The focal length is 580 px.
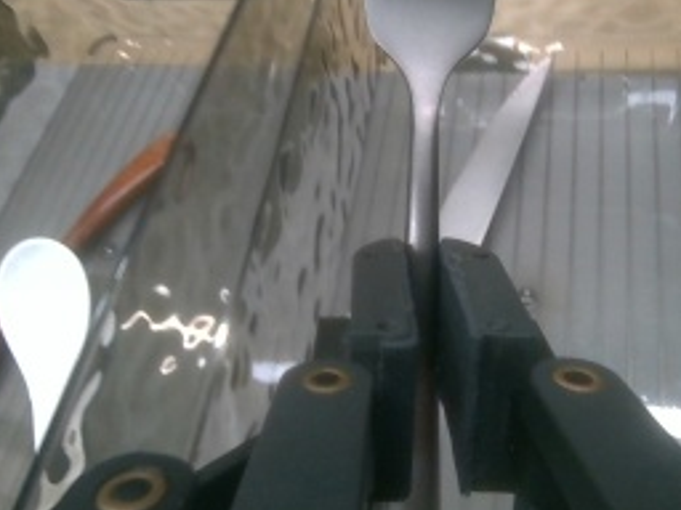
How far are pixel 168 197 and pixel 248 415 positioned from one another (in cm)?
7.3

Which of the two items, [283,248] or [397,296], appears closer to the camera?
[397,296]

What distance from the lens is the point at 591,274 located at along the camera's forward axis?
0.21 meters

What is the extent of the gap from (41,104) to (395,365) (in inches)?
12.14

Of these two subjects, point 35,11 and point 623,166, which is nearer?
point 623,166

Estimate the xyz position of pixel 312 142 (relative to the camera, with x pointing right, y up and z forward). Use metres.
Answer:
(-0.010, 0.040, 0.203)

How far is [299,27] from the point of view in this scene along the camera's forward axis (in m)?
0.25

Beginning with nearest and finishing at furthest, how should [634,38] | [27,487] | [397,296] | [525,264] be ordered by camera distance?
1. [397,296]
2. [27,487]
3. [525,264]
4. [634,38]

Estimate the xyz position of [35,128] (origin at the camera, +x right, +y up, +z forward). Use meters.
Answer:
(-0.161, 0.067, 0.313)

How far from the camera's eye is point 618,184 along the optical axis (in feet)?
0.72

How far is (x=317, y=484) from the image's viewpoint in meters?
0.05

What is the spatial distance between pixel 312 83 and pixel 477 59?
98mm

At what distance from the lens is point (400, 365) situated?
7.4 cm

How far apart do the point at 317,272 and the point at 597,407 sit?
0.16m

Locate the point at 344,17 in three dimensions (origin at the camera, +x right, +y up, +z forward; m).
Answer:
(0.002, 0.093, 0.225)

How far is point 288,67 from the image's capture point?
9.71 inches

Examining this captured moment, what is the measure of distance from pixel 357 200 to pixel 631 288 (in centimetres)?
11.3

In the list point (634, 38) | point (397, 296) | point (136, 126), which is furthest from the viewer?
point (136, 126)

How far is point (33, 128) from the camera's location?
0.31 meters

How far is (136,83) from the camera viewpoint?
1.026 feet

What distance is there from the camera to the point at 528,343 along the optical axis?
73 mm

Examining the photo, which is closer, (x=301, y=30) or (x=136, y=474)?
(x=136, y=474)

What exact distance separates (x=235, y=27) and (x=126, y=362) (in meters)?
0.12
